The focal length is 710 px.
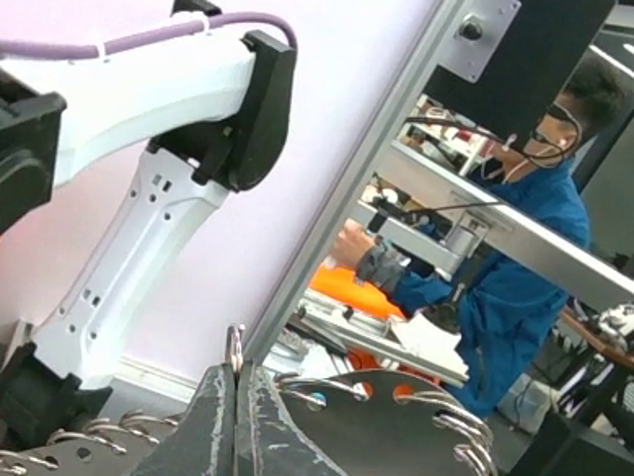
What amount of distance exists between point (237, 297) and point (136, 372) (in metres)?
0.163

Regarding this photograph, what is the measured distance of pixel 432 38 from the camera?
0.846 metres

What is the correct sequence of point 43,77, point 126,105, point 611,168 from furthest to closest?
1. point 611,168
2. point 126,105
3. point 43,77

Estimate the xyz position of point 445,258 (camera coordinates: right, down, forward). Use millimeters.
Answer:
(182, 31, 1043)

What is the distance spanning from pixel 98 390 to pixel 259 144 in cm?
23.4

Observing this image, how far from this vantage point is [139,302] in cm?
54.5

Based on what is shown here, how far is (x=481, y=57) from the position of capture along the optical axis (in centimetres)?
100.6

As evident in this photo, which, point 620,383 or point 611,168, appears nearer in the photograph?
point 620,383

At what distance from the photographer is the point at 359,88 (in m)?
0.858

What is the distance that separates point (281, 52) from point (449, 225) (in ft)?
2.041

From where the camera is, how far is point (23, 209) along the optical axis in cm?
32.6

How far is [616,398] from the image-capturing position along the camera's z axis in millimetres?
3618

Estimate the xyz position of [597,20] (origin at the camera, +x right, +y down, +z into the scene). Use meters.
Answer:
(0.350, -0.273, 0.949)

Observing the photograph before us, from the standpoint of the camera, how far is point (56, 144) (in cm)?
34.0

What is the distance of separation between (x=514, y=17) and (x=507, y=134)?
0.501ft

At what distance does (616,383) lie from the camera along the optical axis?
354.2 cm

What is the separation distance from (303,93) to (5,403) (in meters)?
0.489

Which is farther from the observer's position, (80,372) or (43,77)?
(80,372)

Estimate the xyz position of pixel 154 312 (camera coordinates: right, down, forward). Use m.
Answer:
(-0.213, 0.096, 0.894)

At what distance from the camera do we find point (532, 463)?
3.196 m

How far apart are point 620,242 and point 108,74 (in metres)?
5.198

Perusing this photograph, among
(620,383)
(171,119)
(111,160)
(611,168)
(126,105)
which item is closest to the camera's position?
(126,105)

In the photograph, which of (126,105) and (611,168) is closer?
(126,105)
